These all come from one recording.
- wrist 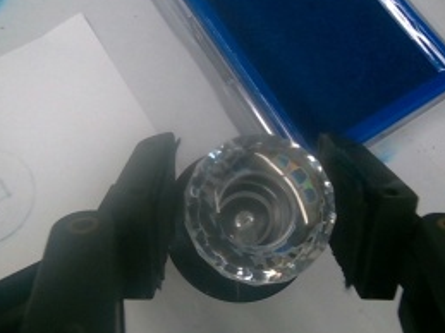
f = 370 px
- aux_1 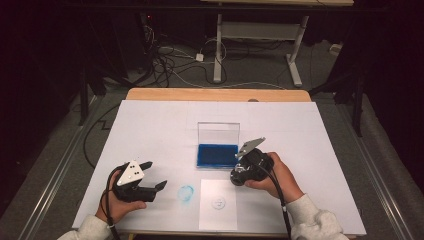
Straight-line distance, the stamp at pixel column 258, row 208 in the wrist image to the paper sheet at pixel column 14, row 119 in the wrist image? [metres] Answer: 0.119
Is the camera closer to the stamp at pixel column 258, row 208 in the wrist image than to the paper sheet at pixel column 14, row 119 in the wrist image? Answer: Yes
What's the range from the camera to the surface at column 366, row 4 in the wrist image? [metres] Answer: 0.163
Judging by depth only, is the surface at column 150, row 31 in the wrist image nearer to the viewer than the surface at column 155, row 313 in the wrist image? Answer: No
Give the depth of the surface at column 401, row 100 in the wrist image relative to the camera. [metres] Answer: 0.153
